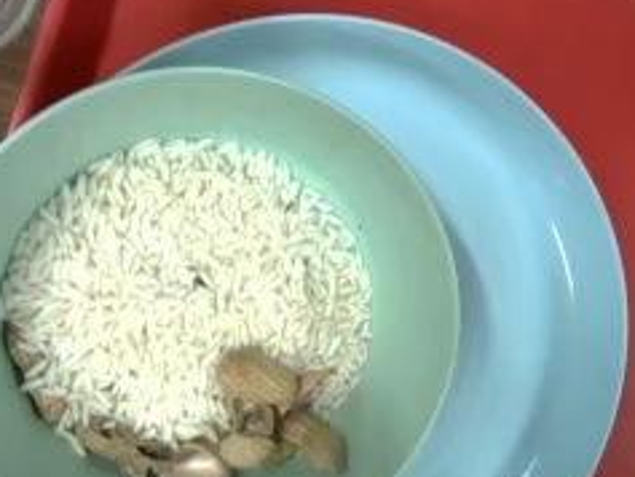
Estimate the camera's range to pixel [333, 226]. Reply in plain English. Answer: I'd estimate 10in.
Estimate the camera's range to pixel [87, 414]. Reply in plain English. Answer: I'd estimate 9in.
Estimate the camera's range to pixel [336, 143]. Reply in plain English. Answer: I'd estimate 9in.
